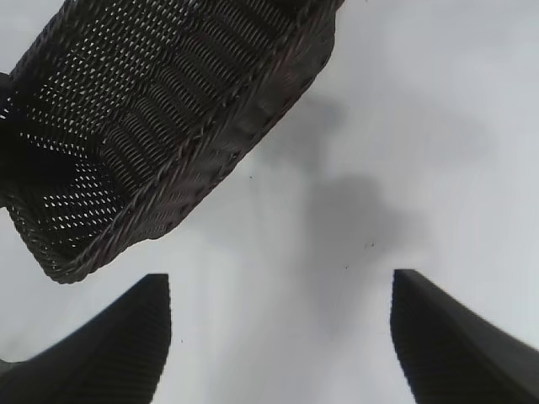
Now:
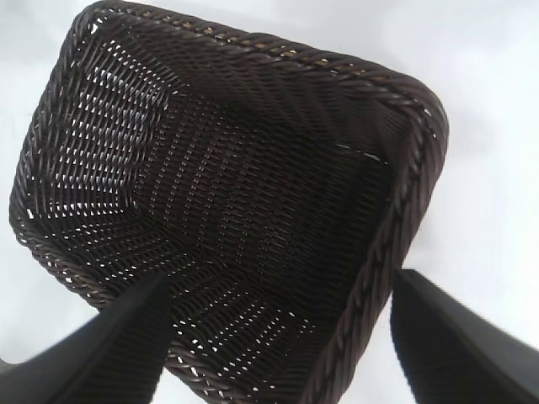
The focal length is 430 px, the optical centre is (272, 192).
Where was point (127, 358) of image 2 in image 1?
on the gripper
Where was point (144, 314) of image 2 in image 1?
on the gripper
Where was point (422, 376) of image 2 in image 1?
on the gripper
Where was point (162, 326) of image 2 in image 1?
on the gripper
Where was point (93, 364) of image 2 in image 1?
on the gripper
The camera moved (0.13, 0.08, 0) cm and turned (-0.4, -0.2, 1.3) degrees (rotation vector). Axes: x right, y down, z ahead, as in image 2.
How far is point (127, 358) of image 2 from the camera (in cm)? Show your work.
In image 1: it moves with the camera, so can't triangulate
Depth by eye ≈ 9.2 cm
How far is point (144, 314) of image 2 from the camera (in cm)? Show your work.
In image 1: it moves with the camera, so can't triangulate
Depth by eye ≈ 10.1 cm
